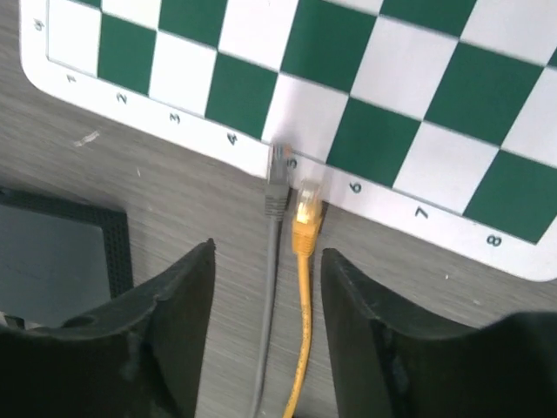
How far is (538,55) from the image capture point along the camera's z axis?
0.16 meters

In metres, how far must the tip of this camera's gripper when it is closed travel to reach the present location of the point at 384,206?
0.08

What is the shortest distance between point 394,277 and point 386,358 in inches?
6.40

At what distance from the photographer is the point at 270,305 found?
0.806 feet

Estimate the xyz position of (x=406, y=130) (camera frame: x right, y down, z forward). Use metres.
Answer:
(0.062, -0.038, 0.184)

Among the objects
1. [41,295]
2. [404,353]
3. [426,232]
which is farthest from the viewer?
[41,295]

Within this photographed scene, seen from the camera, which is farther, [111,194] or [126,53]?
[111,194]

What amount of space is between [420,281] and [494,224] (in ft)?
0.16

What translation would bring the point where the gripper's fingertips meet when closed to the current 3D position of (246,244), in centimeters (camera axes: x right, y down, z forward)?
(-1.4, 0.5, 8.7)

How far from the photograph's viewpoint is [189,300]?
104 mm

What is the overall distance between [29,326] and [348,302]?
1.076 ft

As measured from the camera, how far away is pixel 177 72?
8.17 inches

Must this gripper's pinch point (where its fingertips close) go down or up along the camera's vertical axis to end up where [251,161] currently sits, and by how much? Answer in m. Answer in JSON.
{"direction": "up", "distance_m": 0.044}

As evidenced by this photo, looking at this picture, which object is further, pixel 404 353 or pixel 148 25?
pixel 148 25

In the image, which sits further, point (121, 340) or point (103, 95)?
point (103, 95)

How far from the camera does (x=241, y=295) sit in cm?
25.2

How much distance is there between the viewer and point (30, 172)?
0.883 feet

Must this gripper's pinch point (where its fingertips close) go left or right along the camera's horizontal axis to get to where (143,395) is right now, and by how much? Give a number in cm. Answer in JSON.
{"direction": "left", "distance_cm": 2.0}

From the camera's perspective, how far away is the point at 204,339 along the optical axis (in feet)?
0.42

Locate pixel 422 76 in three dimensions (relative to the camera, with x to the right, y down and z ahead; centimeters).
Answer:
(6.6, -6.1, 17.4)

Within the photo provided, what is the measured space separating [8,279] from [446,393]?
0.33m

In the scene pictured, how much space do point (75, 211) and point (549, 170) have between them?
0.27m

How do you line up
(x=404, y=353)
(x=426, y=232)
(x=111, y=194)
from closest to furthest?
1. (x=404, y=353)
2. (x=426, y=232)
3. (x=111, y=194)

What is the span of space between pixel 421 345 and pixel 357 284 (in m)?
0.05

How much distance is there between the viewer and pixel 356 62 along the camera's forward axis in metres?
0.18

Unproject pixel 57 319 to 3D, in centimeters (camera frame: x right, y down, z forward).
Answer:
(-16.7, 8.3, 27.8)

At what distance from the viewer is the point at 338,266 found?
116 millimetres
